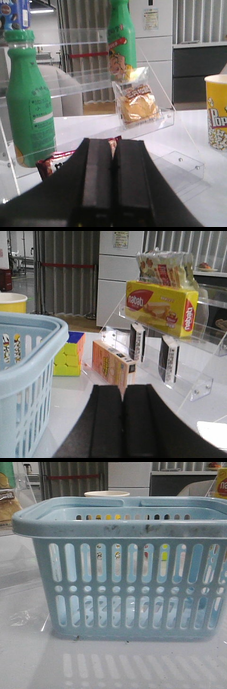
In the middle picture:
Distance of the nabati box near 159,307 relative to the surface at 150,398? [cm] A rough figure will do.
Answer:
42
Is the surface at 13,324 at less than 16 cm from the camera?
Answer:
No
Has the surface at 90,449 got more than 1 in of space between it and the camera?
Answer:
Yes
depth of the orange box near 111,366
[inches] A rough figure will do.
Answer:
21
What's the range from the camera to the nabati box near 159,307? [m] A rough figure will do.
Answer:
0.50
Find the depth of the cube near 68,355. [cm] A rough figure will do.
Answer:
57
